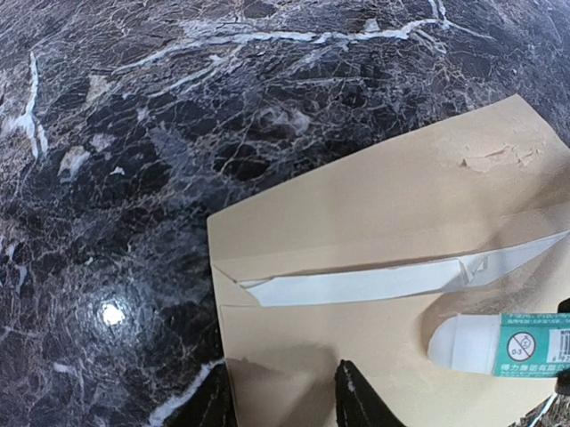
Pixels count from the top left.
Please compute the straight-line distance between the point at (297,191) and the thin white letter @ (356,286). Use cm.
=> About 4.0 centimetres.
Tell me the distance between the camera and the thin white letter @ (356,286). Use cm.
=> About 10.2 centimetres.
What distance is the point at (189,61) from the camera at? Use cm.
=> About 11.8 centimetres.
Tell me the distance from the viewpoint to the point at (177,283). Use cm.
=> About 10.0 centimetres.
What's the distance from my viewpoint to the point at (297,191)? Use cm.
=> About 11.0 centimetres.
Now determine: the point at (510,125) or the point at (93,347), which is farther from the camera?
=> The point at (510,125).
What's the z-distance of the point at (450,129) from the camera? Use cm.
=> About 12.3 centimetres.
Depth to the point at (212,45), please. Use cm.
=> About 12.1 centimetres.
